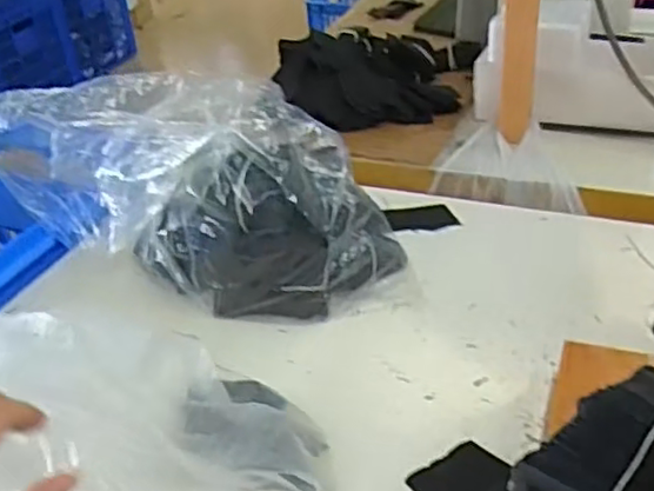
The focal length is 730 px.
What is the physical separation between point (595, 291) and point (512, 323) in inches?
2.79

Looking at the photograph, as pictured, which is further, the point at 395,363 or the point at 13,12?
the point at 13,12

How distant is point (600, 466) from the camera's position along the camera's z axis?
1.059 feet

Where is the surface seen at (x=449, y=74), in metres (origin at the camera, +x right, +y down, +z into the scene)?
(0.141, -0.195, 0.833)

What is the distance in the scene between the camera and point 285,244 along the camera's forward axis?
492 mm

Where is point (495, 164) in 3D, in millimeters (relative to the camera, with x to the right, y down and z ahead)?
(154, -74, 664)

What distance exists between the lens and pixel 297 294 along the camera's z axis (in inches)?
20.33

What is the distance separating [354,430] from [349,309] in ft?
0.36

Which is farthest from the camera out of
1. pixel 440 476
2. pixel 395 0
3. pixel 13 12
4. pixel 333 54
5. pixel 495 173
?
pixel 13 12

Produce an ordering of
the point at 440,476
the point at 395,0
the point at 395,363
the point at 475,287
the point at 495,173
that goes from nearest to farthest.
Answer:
the point at 440,476 → the point at 395,363 → the point at 475,287 → the point at 495,173 → the point at 395,0

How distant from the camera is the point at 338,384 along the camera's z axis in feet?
1.55

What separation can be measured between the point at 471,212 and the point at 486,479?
27.3 cm

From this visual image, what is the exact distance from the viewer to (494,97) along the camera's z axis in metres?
0.72

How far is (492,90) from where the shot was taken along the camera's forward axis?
716 mm

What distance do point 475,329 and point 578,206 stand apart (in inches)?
7.58

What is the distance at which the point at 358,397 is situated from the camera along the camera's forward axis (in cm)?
46.2

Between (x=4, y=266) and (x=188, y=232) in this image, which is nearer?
(x=188, y=232)

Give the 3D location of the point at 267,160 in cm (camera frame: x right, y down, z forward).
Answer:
(-3.9, -5.6, 48.2)

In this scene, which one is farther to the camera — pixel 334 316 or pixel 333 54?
pixel 333 54

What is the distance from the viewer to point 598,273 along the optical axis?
537mm

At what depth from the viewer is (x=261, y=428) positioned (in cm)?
37.3

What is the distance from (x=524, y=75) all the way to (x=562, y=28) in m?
0.06

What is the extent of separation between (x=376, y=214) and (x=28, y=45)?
247.0 cm
